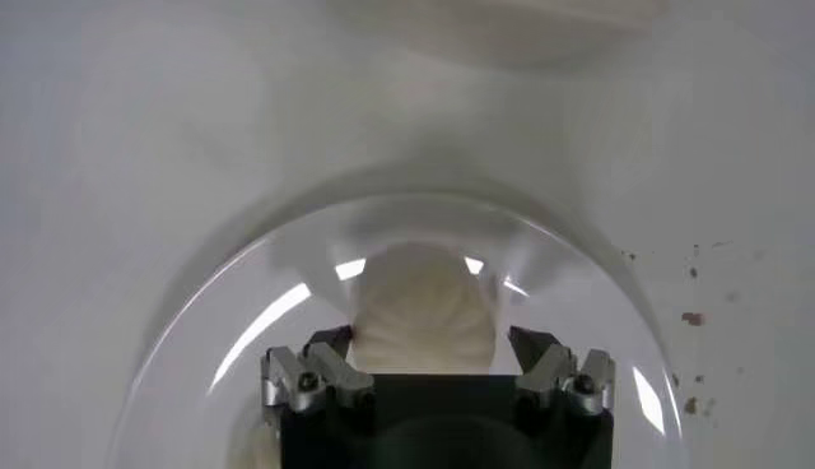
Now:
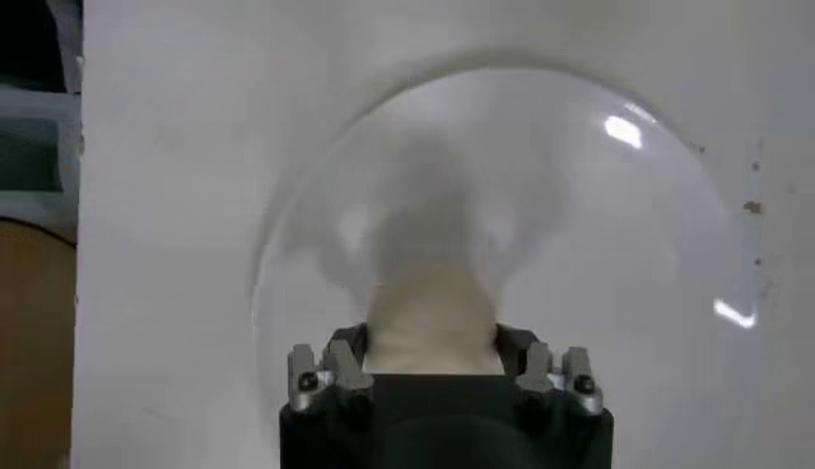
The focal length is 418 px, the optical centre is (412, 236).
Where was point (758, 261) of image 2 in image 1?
[699, 378]
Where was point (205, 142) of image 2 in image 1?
[75, 274]
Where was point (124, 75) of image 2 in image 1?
out of view
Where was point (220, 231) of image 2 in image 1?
[92, 369]
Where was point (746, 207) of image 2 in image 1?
[684, 318]
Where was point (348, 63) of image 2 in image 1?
[231, 182]
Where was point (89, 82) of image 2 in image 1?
out of view
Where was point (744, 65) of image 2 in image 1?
[676, 163]
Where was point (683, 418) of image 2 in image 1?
out of view
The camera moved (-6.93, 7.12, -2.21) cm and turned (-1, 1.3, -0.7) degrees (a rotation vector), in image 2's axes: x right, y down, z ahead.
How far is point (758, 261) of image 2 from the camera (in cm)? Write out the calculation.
Same point in image 1: (699, 378)
Lens distortion: small
Without the rotation = (699, 378) rotated by (1, -1.3, 0.7) degrees = (682, 371)
Shift in y = 371 - 261 = 110 px
Pixels from centre = 371 - 236 = 135 px
Depth = (focal length * move down - pixels from centre * move ahead) / shift = (418 * 7.12 - 135 * (-2.21)) / 110 = (2976.16 - (-298.35)) / 110 = 3274.51 / 110 = 29.8 cm
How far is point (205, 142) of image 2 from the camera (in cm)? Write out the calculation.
Same point in image 1: (75, 274)
Lens distortion: small
Without the rotation = (75, 274) rotated by (1, -1.3, 0.7) degrees = (59, 263)
Shift in x = 59 - 205 = -146 px
Pixels from centre = 59 - 412 = -353 px
Depth = (focal length * move right - pixels from centre * move ahead) / shift = (418 * (-6.93) - (-353) * (-2.21)) / (-146) = (-2896.74 - 780.13) / (-146) = -3676.87 / (-146) = 25.2 cm
